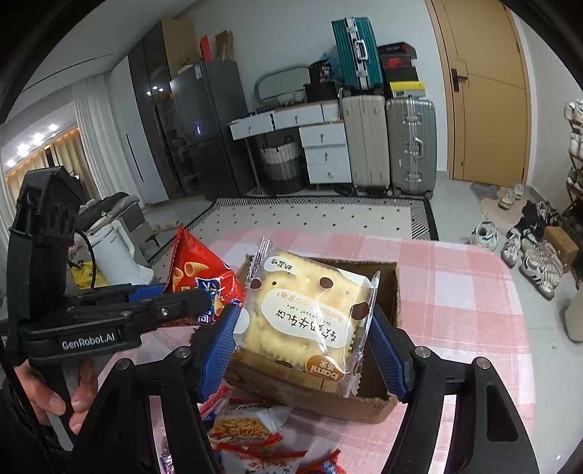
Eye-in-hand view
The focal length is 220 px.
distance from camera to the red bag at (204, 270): 15.2 cm.
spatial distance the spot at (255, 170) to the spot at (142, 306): 257.2 cm.
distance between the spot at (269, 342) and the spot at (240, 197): 267.8 cm.
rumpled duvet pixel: Rumpled duvet not visible.
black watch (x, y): Black watch not found.
